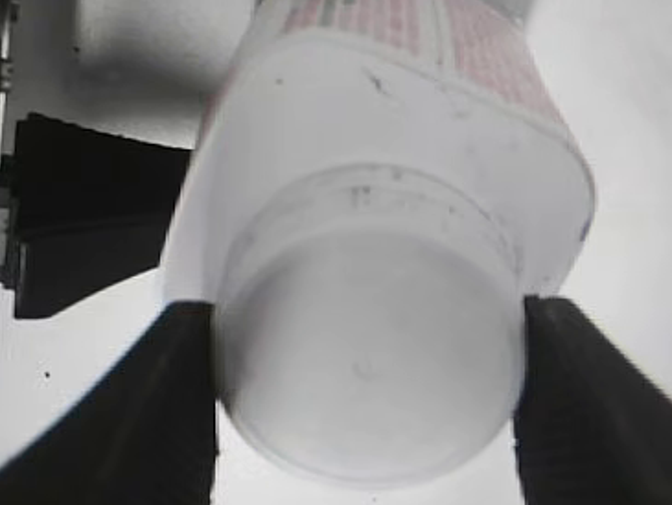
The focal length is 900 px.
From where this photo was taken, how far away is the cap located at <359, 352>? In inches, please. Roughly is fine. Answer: 4
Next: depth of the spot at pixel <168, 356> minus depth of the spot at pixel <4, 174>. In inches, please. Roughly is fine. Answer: -3
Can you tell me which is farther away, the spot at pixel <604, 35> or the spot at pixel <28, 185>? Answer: spot at pixel <604, 35>
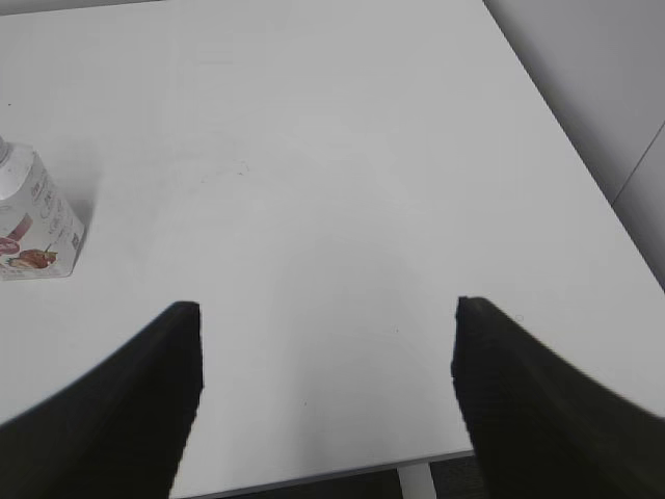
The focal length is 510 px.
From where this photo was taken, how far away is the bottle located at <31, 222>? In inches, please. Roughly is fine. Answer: 15
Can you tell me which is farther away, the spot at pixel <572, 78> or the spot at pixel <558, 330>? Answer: spot at pixel <572, 78>
